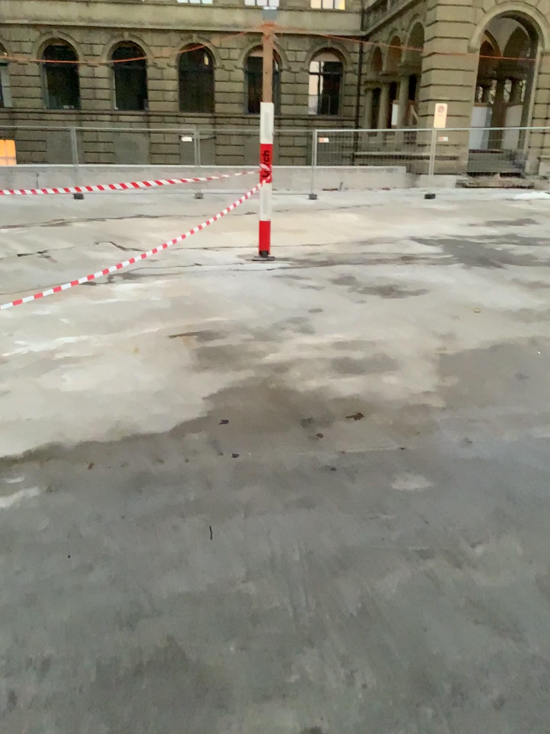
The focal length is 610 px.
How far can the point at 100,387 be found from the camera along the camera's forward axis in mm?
3945

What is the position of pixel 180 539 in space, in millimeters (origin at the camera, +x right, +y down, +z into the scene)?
(-372, 717, 2424)

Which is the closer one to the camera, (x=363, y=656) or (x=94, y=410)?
(x=363, y=656)

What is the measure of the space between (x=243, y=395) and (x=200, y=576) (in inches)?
66.0

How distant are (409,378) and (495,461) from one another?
3.86ft

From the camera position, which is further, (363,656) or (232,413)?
(232,413)

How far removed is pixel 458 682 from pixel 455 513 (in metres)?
0.89

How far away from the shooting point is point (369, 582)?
85.1 inches

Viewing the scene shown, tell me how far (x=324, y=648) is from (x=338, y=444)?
1.39 metres

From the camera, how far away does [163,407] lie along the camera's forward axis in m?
3.64

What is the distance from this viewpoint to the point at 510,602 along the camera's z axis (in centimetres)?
205

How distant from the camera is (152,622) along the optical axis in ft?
6.51

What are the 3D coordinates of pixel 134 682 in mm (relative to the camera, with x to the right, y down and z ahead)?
(-401, 932, 1753)

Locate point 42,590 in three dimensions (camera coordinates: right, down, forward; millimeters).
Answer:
(-815, 817, 2145)

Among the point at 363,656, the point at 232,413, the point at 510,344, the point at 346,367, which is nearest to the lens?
the point at 363,656

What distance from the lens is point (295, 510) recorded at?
2.60 metres

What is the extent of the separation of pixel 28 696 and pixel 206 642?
52 centimetres

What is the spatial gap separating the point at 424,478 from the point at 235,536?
951 mm

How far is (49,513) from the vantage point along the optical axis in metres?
2.59

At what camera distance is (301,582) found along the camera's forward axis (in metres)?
2.17

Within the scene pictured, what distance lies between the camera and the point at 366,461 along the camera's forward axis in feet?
9.82

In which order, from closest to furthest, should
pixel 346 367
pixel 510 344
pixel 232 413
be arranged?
pixel 232 413 < pixel 346 367 < pixel 510 344
